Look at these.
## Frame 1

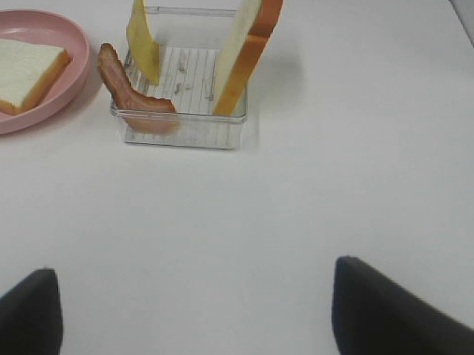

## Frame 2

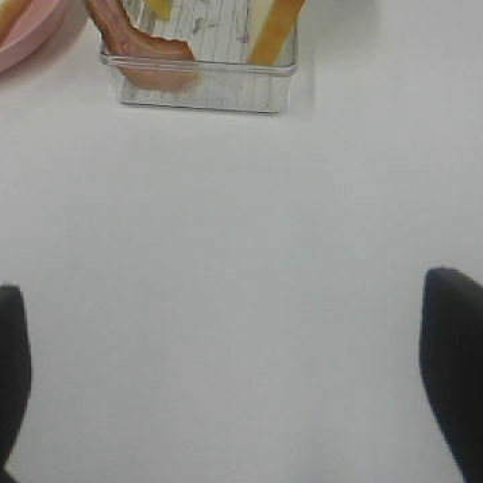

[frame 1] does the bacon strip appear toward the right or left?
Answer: left
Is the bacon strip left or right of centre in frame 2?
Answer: left
